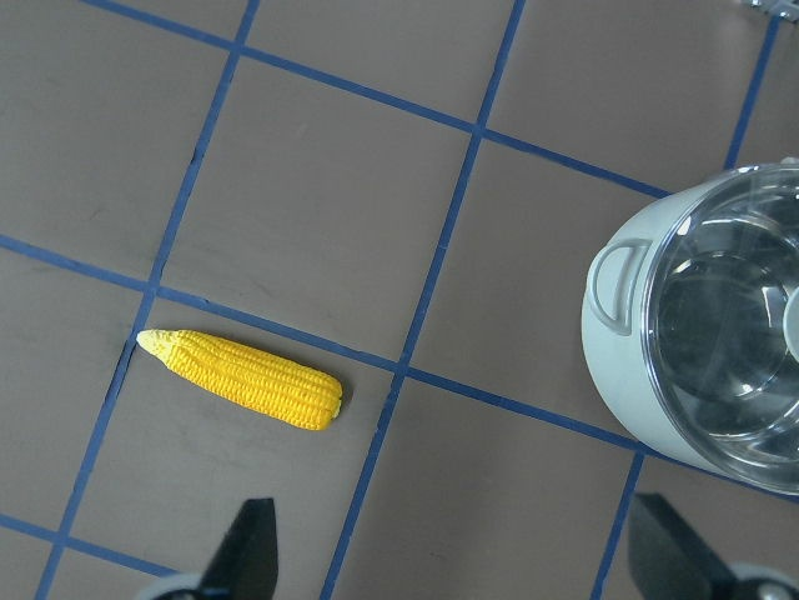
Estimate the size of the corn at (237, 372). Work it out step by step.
True size ≈ 18.7 cm
Edges: (137, 336), (339, 410)
Apparent size = √((339 - 137)² + (410 - 336)²) = 215 px
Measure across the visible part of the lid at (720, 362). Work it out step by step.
True size ≈ 20.8 cm
Edges: (720, 184), (720, 468)
Apparent size = 468 - 184 = 284 px
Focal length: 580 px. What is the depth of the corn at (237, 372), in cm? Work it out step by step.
Depth = focal length · true size / apparent size = 580 · 18.7 / 215 = 50.4 cm
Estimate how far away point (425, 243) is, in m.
0.54
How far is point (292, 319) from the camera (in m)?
0.54
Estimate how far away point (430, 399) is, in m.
0.54
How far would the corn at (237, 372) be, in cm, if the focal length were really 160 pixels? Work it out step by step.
Depth = focal length · true size / apparent size = 160 · 18.7 / 215 = 13.9 cm
